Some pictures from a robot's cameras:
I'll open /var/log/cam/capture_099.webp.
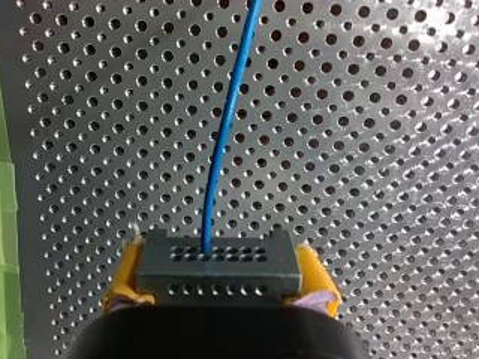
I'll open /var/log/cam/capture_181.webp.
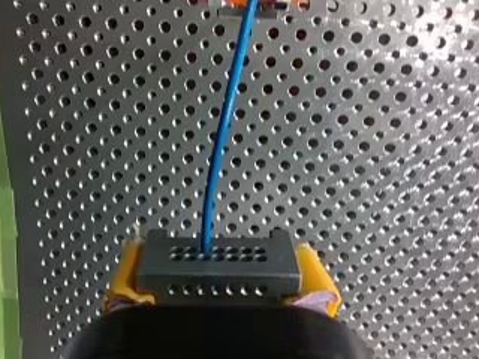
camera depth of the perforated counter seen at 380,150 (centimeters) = 37
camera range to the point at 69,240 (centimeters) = 40
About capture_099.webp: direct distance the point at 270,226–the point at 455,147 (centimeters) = 16
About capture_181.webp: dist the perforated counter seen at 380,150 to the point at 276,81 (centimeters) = 10
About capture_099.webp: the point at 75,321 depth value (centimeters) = 45
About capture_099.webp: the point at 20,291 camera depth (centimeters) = 43
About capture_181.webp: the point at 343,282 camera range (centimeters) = 41
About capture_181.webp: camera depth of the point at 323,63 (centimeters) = 35
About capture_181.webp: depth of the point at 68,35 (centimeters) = 34
